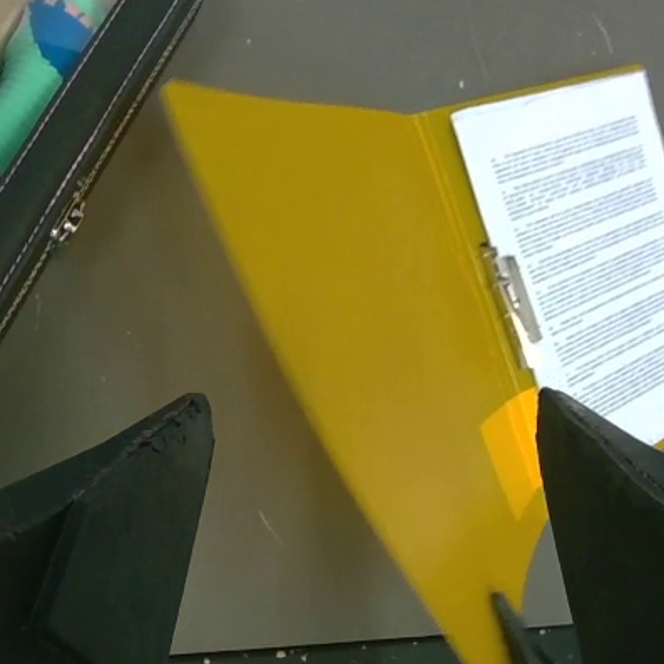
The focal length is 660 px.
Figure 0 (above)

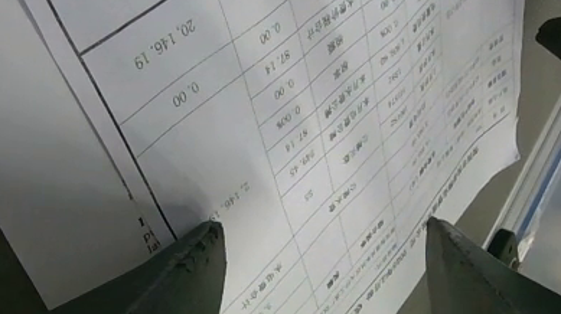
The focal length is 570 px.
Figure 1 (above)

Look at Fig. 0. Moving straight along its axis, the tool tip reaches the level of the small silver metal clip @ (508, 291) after 25.7 cm.
